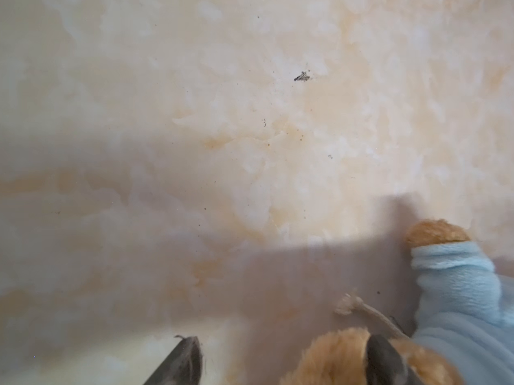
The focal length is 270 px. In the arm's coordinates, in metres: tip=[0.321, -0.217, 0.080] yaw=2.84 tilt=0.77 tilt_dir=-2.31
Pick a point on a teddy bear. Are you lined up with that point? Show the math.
Teddy bear: pixel (510, 354)
Where the gripper would land if lowered straight down: (232, 318)
Gap right in the picture ≈ 0.118 m
Gap up in the picture ≈ -0.013 m
Picture right, in the arm's axes = (cos(yaw), sin(yaw)) = (cos(2.84), sin(2.84)) = (-0.955, 0.297)
Picture up, in the arm's axes = (-sin(yaw), cos(yaw)) = (-0.297, -0.955)
Move = gap right * picture right + gap up * picture up = 0.118 * (-0.955, 0.297) + (-0.013) * (-0.297, -0.955) = (-0.109, 0.047) m
Target = tip + move = (0.321, -0.217) + (-0.109, 0.047) = (0.212, -0.170) m
Length of the move = sqrt((-0.109)^2 + 0.047^2) = 0.119 m
Lined up (within 0.02 m)? 0.119 >= 0.02, so no
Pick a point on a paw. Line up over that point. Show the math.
Paw: pixel (432, 232)
Where the gripper would land if lowered straight down: (232, 318)
Gap right in the picture ≈ 0.133 m
Gap up in the picture ≈ 0.048 m
Picture right, in the arm's axes = (cos(yaw), sin(yaw)) = (cos(2.84), sin(2.84)) = (-0.955, 0.297)
Picture up, in the arm's axes = (-sin(yaw), cos(yaw)) = (-0.297, -0.955)
Move = gap right * picture right + gap up * picture up = 0.133 * (-0.955, 0.297) + 0.048 * (-0.297, -0.955) = (-0.141, -0.006) m
Target = tip + move = (0.321, -0.217) + (-0.141, -0.006) = (0.180, -0.223) m
Length of the move = sqrt((-0.141)^2 + (-0.006)^2) = 0.141 m
Lined up already (within 0.02 m)? 0.141 >= 0.02, so no
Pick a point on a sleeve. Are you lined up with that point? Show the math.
Sleeve: pixel (459, 281)
Where the gripper would land if lowered straight down: (232, 318)
Gap right in the picture ≈ 0.130 m
Gap up in the picture ≈ 0.017 m
Picture right, in the arm's axes = (cos(yaw), sin(yaw)) = (cos(2.84), sin(2.84)) = (-0.955, 0.297)
Picture up, in the arm's axes = (-sin(yaw), cos(yaw)) = (-0.297, -0.955)
Move = gap right * picture right + gap up * picture up = 0.130 * (-0.955, 0.297) + 0.017 * (-0.297, -0.955) = (-0.129, 0.022) m
Target = tip + move = (0.321, -0.217) + (-0.129, 0.022) = (0.192, -0.195) m
Length of the move = sqrt((-0.129)^2 + 0.022^2) = 0.131 m
Lined up (within 0.02 m)? 0.131 >= 0.02, so no
